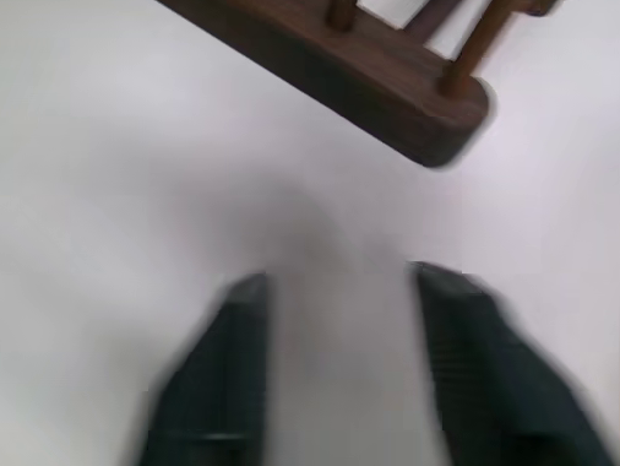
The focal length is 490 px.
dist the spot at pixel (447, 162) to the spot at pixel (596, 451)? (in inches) ~3.7 inches
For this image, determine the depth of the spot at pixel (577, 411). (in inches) ~2.5 inches
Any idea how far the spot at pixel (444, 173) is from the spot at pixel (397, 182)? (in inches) ~0.6 inches
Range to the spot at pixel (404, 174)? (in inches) ~5.7 inches
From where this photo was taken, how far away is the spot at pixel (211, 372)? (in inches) ~2.6 inches
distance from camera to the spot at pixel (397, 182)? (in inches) ~5.6 inches
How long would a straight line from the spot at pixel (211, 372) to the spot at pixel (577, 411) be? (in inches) ~1.9 inches
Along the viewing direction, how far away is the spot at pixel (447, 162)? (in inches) ~5.5 inches
